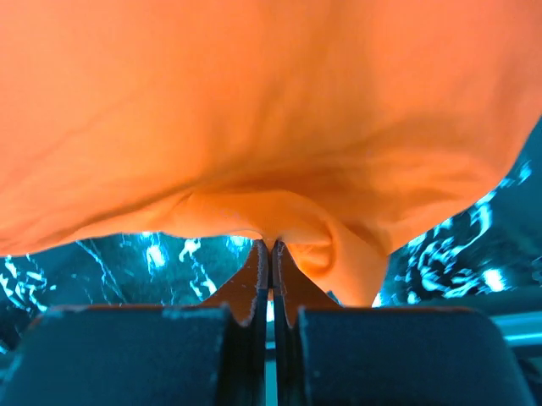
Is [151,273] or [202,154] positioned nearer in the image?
[202,154]

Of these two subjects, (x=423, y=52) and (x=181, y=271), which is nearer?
(x=423, y=52)

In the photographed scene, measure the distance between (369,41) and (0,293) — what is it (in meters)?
0.350

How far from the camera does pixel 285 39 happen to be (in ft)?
0.570

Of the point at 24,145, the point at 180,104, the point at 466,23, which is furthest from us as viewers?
the point at 24,145

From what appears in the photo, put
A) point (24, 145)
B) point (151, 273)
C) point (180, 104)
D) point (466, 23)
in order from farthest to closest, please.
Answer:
1. point (151, 273)
2. point (24, 145)
3. point (180, 104)
4. point (466, 23)

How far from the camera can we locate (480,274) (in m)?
0.222

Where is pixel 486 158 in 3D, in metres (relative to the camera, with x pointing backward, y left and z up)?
(-0.181, -0.117, 0.027)

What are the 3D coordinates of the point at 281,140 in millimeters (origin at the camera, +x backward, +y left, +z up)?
(-197, -4, 39)

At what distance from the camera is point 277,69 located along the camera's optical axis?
181mm

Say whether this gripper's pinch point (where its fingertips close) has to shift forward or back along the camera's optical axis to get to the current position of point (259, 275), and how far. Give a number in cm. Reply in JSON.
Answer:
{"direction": "back", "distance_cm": 4.6}

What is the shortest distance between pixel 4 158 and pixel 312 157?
0.684ft

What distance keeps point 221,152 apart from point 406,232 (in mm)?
123

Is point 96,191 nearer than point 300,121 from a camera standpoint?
No

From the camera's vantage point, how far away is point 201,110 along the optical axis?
195mm

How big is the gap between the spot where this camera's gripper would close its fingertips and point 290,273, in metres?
0.045

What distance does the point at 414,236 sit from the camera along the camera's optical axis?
0.673ft

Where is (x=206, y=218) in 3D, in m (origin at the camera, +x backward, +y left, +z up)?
(-0.209, 0.043, -0.008)

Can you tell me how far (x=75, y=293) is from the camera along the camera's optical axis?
0.903 feet

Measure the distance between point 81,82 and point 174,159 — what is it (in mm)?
69

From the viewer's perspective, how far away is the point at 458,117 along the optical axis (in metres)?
0.176

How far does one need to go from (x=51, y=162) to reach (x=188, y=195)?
97mm

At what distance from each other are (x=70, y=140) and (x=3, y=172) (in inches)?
2.47

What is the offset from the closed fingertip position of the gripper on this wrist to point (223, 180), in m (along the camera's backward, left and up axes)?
(-0.064, 0.031, 0.036)

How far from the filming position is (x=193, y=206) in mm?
214

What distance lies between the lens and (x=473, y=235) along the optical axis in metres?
0.210

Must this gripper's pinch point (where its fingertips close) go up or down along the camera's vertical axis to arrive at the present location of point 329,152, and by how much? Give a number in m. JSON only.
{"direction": "up", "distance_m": 0.052}
